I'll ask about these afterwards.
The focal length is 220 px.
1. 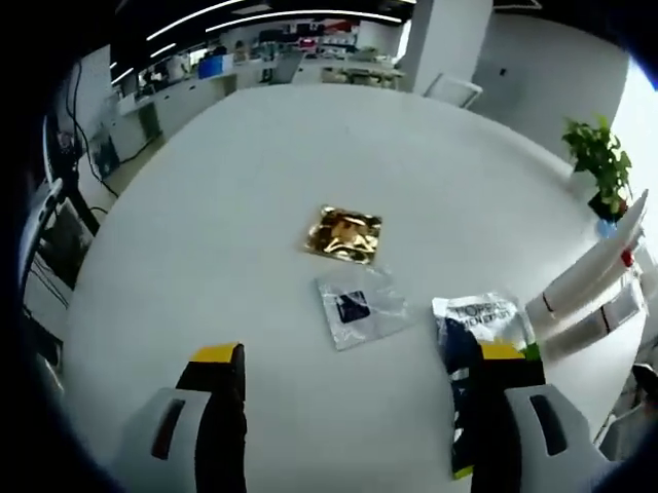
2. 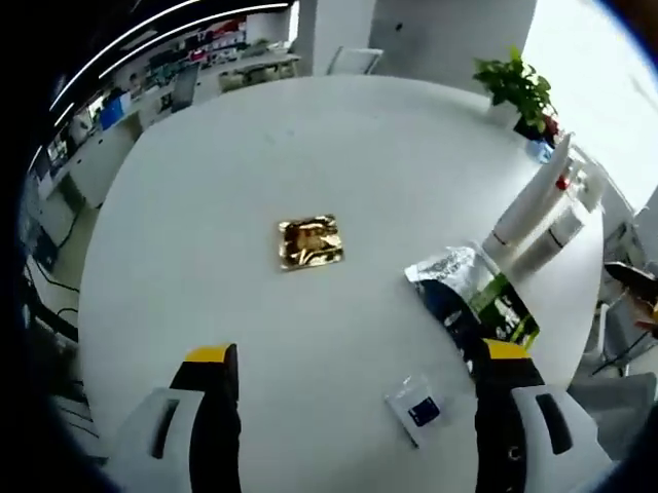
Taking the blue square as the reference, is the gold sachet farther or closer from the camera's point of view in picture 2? Farther
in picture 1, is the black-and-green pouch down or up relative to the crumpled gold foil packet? Down
